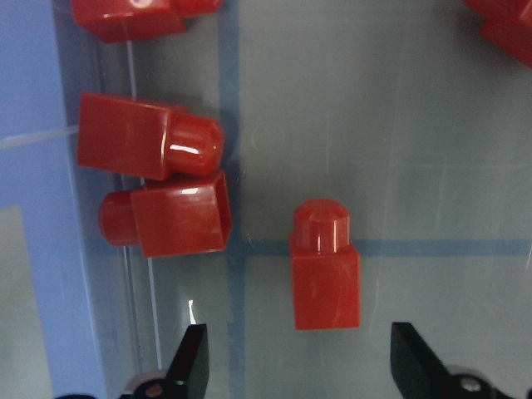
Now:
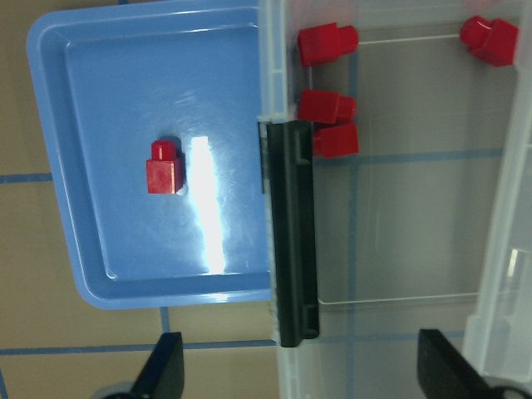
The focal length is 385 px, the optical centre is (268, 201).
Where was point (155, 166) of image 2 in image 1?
out of view
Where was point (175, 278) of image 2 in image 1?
out of view
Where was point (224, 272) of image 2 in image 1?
out of view
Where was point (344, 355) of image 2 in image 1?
out of view
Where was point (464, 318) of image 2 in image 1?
out of view
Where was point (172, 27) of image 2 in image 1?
out of view
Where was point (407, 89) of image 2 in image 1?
[347, 105]
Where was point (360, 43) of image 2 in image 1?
out of view
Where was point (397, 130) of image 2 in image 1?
[324, 189]
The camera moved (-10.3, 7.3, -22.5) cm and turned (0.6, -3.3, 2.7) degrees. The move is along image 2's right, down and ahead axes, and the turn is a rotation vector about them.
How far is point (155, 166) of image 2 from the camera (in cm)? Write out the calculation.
Same point in image 1: out of view, so can't triangulate
Depth ≈ 41.2 cm
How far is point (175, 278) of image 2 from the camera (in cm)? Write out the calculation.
Same point in image 1: out of view, so can't triangulate
Depth ≈ 47.7 cm
